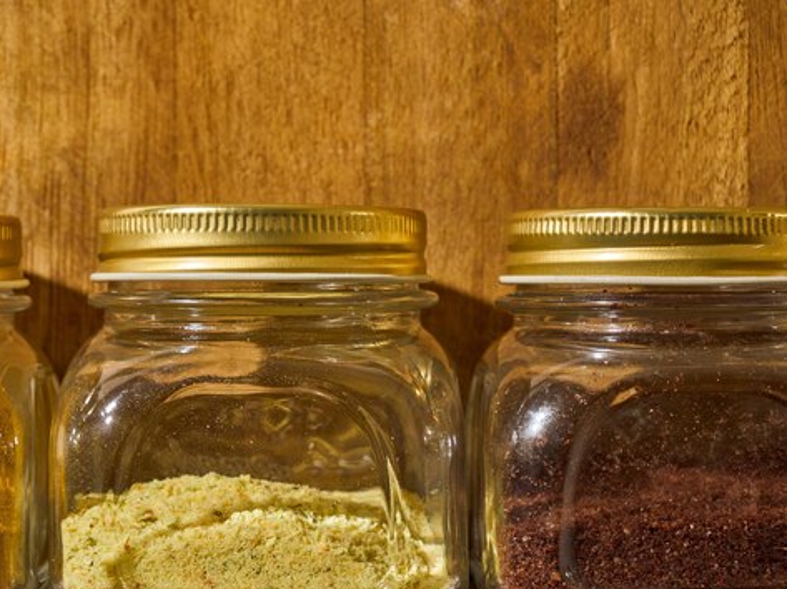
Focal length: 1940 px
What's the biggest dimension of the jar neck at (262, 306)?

I'd guess 2.9 inches.

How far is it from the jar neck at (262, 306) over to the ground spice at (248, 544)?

Estimated: 2.0 inches.

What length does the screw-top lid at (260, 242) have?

close to 2.6 inches

